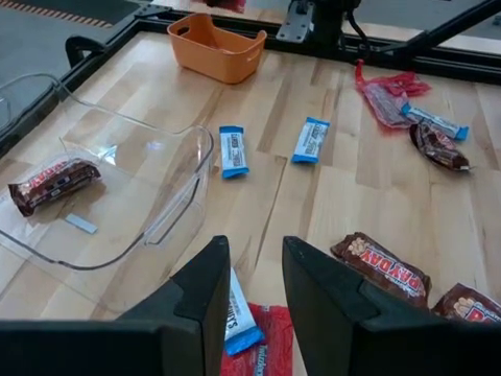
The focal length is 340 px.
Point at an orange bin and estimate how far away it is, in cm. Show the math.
Location: (215, 51)
Edges: (170, 35), (259, 61)
Span in the image = √((259 − 170)² + (61 − 35)²) = 93 px
Actual span ≈ 15.1 cm
Distance = focal length × actual span ÷ span in the image = 340 × 15.1 ÷ 93 = 55.2 cm
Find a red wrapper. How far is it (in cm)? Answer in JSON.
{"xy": [266, 360], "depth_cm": 27.6}
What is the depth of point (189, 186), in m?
0.29
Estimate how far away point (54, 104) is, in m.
0.51
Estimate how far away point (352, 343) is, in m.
0.06
